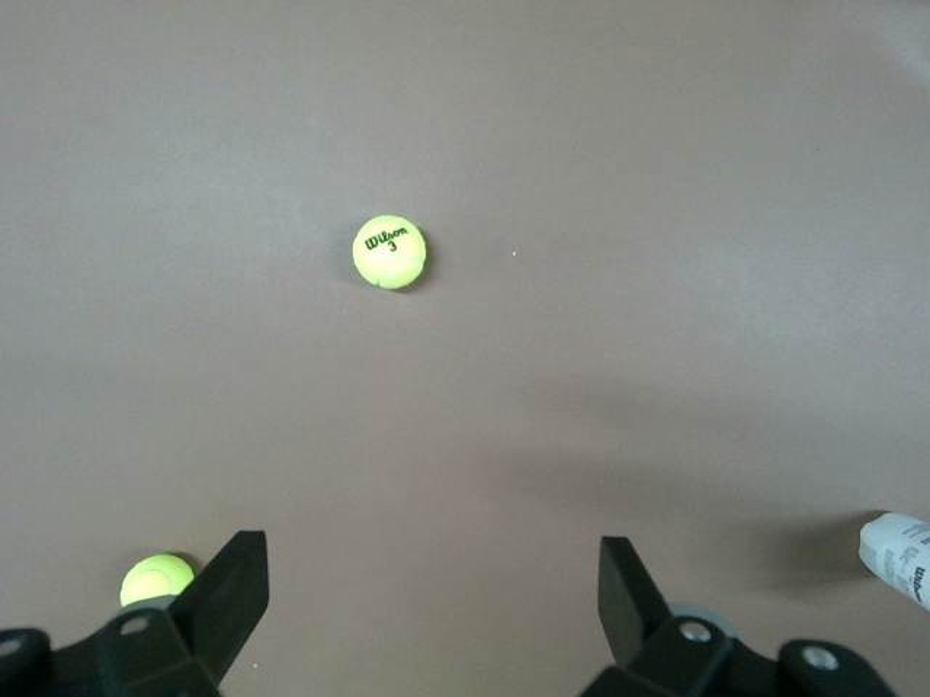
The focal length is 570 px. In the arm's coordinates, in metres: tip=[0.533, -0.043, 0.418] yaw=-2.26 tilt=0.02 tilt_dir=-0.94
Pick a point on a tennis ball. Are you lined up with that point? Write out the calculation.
Tennis ball: pixel (388, 247)
Where the gripper would land: (458, 387)
Offset right in the image ≈ -0.059 m
Offset up in the image ≈ 0.137 m
Image right, in the arm's axes = (cos(yaw), sin(yaw)) = (cos(-2.26), sin(-2.26)) = (-0.636, -0.772)
Image up, in the arm's axes = (-sin(yaw), cos(yaw)) = (0.772, -0.636)
Move = offset right * image right + offset up * image up = -0.059 * (-0.636, -0.772) + 0.137 * (0.772, -0.636) = (0.143, -0.042) m
Target = tip + move = (0.533, -0.043) + (0.143, -0.042) = (0.676, -0.085) m
Distance to move = sqrt(0.143^2 + (-0.042)^2) = 0.149 m
Lined up (within 0.02 m)? 0.149 >= 0.02, so no
